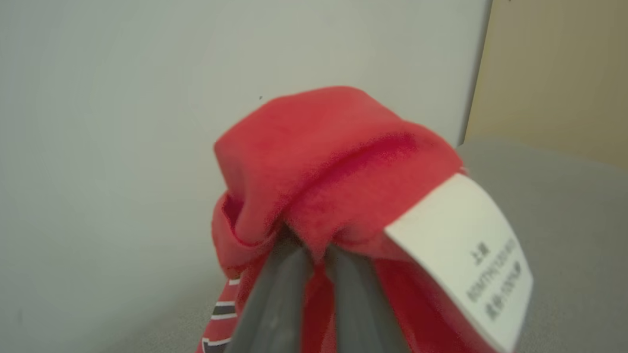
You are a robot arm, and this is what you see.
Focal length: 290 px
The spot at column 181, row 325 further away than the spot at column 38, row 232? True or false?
false

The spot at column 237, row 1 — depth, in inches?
approx. 15.9 inches

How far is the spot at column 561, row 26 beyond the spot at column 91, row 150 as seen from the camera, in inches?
approx. 11.3 inches

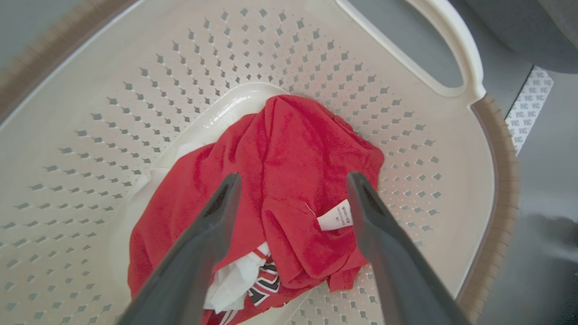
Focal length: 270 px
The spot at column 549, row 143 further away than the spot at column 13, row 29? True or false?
true

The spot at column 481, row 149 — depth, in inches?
approx. 5.8 inches

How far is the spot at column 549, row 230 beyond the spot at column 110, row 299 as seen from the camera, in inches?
approx. 3.8 inches

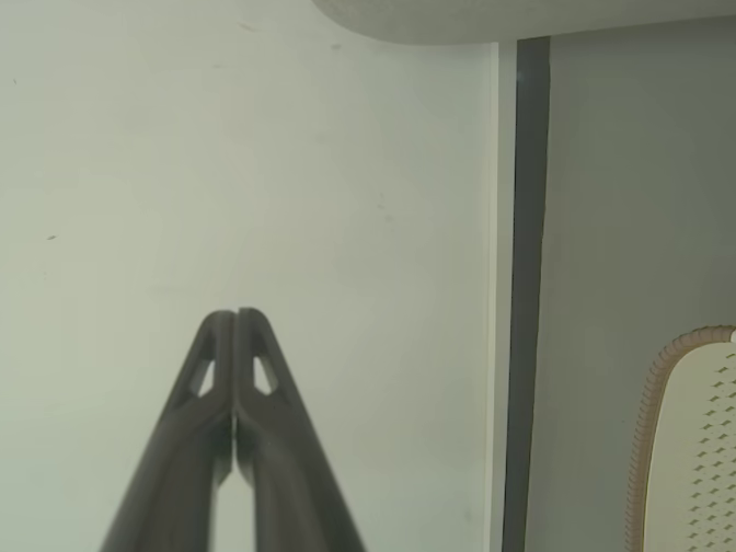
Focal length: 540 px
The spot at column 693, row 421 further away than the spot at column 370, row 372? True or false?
false

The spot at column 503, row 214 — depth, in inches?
approx. 27.6 inches

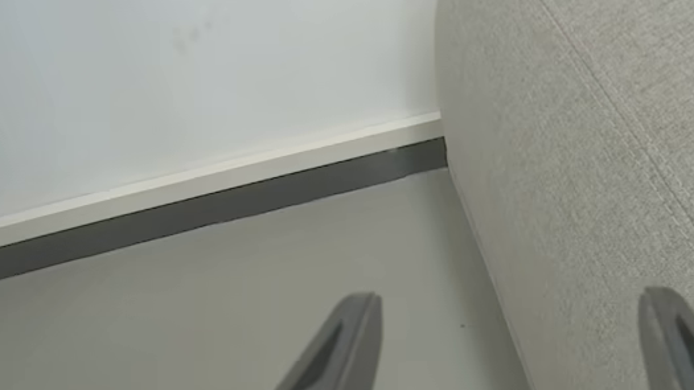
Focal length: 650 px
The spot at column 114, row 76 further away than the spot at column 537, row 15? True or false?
true

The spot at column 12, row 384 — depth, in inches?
approx. 26.2 inches

